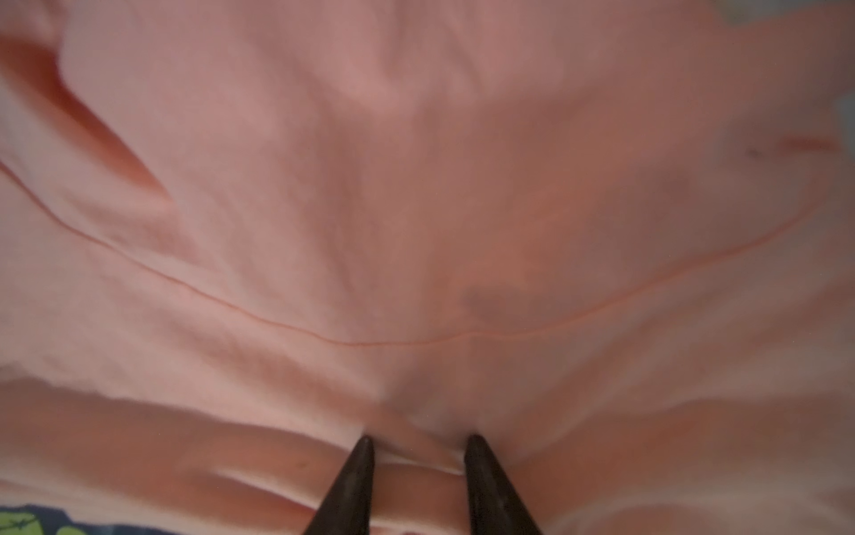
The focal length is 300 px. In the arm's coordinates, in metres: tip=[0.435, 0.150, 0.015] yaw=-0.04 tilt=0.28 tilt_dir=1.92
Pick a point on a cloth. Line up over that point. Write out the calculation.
Cloth: pixel (417, 224)
Spot straight below the gripper: (416, 454)
Offset right in the image ~ 0.001 m
Offset up in the image ~ 0.066 m
Image right, in the arm's axes = (cos(yaw), sin(yaw)) = (cos(-0.04), sin(-0.04)) = (0.999, -0.040)
Image up, in the arm's axes = (-sin(yaw), cos(yaw)) = (0.040, 0.999)
Move = offset right * image right + offset up * image up = 0.001 * (0.999, -0.040) + 0.066 * (0.040, 0.999) = (0.004, 0.066) m
Target = tip + move = (0.435, 0.150) + (0.004, 0.066) = (0.439, 0.216) m
Length of the move = sqrt(0.004**2 + 0.066**2) = 0.066 m
Already lined up (within 0.02 m)? 0.066 >= 0.02, so no
